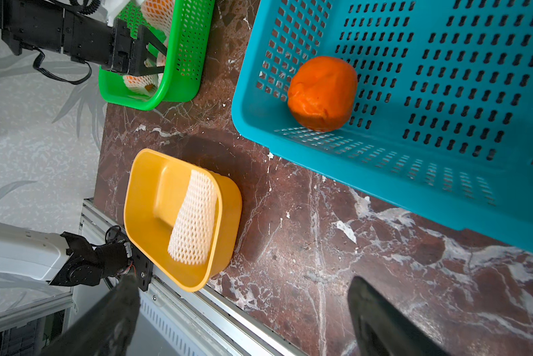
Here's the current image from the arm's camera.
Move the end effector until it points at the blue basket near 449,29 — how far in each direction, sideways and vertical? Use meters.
right by 0.199, then up by 0.091
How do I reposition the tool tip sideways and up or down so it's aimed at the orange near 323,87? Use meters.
right by 0.078, then up by 0.044
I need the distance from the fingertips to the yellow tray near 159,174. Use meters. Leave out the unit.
0.408
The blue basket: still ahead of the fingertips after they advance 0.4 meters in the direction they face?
no
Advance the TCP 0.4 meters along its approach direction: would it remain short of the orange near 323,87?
no
